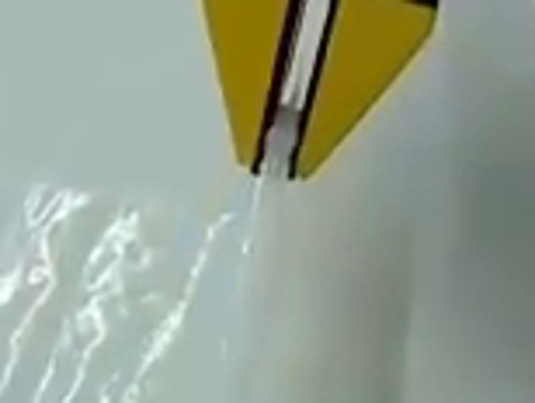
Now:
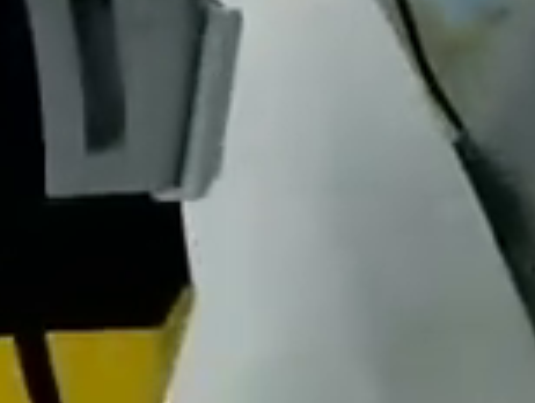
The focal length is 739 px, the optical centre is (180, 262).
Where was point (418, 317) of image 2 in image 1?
[492, 230]
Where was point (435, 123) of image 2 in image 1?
out of view
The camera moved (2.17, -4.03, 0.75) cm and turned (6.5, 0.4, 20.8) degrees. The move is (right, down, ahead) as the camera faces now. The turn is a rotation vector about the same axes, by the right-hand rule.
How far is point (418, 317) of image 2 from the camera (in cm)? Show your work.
In image 1: (492, 230)
Lens distortion: too large to triangulate
Depth ≈ 23.7 cm
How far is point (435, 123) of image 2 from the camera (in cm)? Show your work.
In image 1: out of view, so can't triangulate
Depth ≈ 29.0 cm
